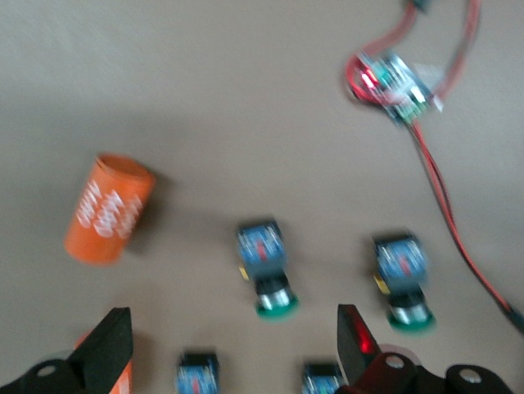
the orange cylinder located at x=118, y=187 L/R of the gripper = Left
jaw tips to the orange cylinder located at x=118, y=187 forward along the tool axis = 10.1 cm
vertical error from the tool axis to the orange cylinder located at x=118, y=187, wrist view = Up by 4.9 cm
